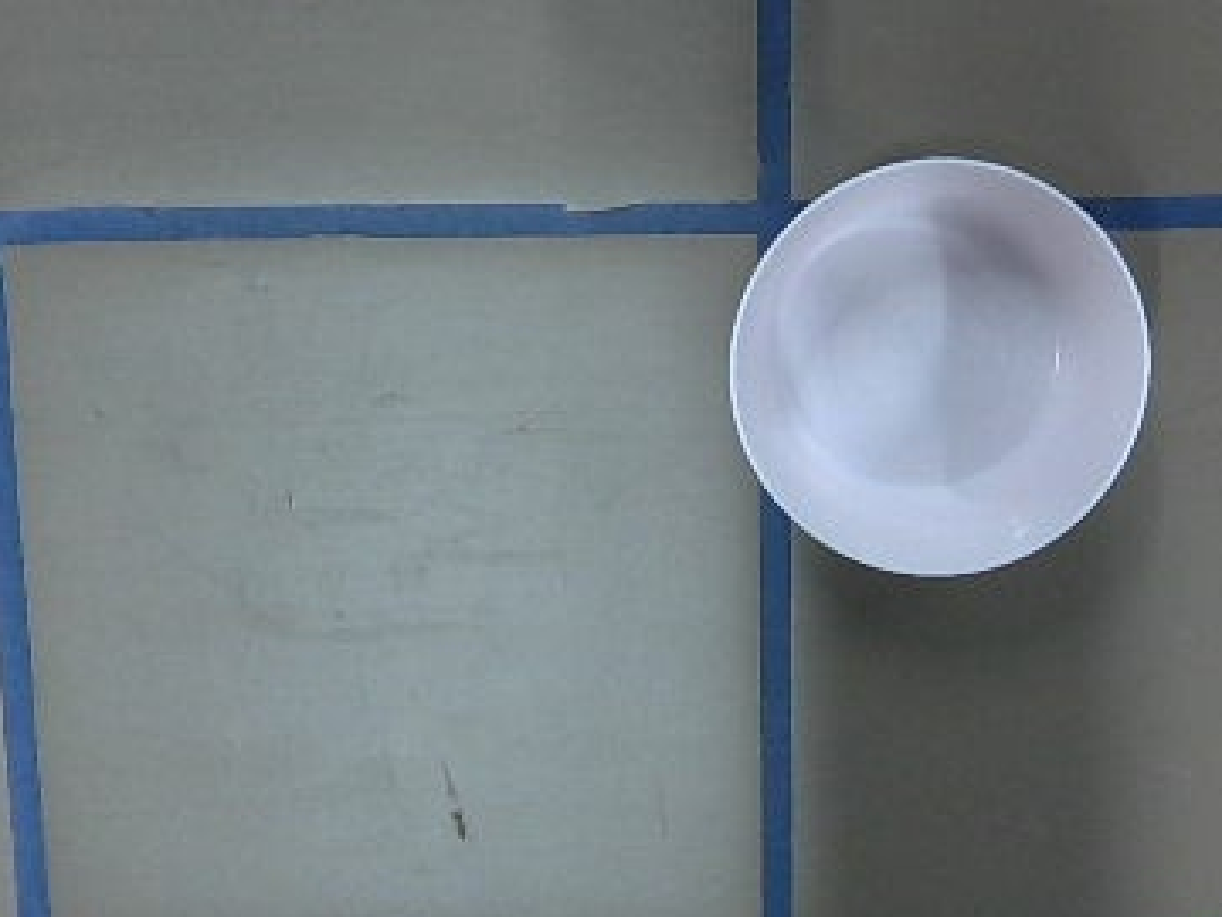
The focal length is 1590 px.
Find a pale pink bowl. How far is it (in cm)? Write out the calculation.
Location: (941, 365)
Endpoints: (889, 572), (991, 164)
Size in pixels = sqrt((991 - 889)^2 + (572 - 164)^2) = 421 px
Physical size ≈ 12.0 cm
Depth = focal length * physical size / size in pixels = 1590 * 12.0 / 421 = 45.3 cm
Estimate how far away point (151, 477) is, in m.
0.486
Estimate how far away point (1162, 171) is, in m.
0.477
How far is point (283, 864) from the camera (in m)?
0.509
